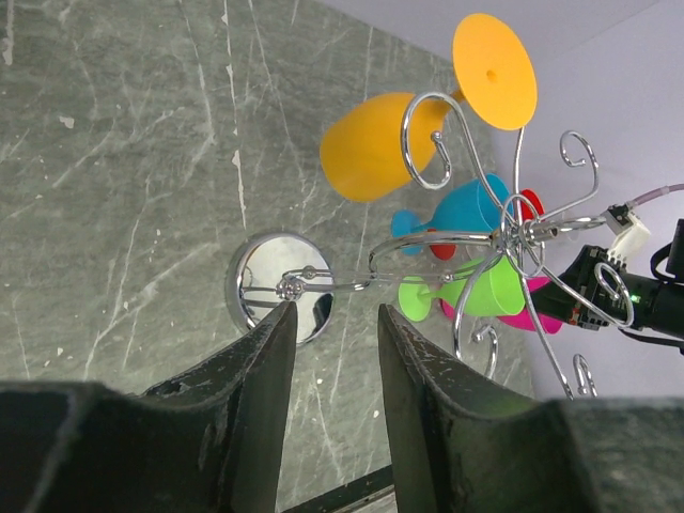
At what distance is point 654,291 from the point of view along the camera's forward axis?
447 millimetres

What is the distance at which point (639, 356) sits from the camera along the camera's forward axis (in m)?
0.73

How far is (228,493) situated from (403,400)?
0.140ft

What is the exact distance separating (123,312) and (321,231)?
0.873 feet

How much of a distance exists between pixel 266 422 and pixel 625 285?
50.4cm

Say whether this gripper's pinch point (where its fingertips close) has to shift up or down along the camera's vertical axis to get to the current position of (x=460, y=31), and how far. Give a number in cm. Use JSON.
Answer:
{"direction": "up", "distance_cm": 15.4}

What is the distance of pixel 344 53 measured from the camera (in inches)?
26.21

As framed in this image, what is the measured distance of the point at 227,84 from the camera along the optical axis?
0.52 meters

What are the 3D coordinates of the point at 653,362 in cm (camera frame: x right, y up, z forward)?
(53.8, -17.8, 71.1)

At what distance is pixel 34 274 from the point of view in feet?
1.21

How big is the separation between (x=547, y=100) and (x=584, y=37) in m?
0.12

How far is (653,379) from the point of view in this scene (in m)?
0.71

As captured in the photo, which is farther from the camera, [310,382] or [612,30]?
[612,30]

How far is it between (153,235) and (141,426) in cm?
43.5

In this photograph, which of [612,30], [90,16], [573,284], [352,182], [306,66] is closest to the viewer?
[352,182]

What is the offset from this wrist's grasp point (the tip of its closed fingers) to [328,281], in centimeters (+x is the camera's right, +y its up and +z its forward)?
(-1.7, -1.0, 39.2)

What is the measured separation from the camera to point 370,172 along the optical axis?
33.9 cm

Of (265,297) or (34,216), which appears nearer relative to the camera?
(34,216)

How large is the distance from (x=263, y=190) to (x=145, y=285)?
18.5 cm

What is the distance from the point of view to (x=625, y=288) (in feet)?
1.52

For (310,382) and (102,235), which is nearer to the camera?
(102,235)

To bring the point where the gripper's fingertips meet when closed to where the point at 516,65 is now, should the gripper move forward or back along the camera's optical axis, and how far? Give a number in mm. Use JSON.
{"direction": "forward", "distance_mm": 120}

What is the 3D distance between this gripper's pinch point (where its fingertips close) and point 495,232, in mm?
172

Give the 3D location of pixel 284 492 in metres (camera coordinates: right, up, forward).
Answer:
(-0.065, -0.267, 0.476)

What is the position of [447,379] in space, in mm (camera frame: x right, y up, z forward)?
(21, -24, 84)

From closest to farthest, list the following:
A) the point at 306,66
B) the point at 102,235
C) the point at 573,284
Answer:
the point at 102,235 < the point at 573,284 < the point at 306,66

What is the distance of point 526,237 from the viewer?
0.27 metres
